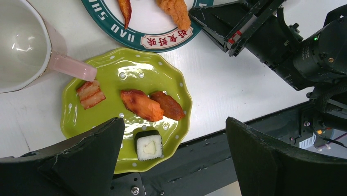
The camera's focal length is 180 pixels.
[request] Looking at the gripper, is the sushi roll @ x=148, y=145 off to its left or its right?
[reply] Left.
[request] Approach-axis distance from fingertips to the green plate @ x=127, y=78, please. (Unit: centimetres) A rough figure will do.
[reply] 12 centimeters.
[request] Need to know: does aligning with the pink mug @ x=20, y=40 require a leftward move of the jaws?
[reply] Yes.
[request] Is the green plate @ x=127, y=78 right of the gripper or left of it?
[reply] Left.
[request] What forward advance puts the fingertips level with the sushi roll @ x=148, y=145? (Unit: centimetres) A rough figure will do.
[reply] 4 centimeters.
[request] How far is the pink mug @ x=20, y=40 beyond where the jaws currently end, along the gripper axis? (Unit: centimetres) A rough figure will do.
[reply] 11 centimeters.
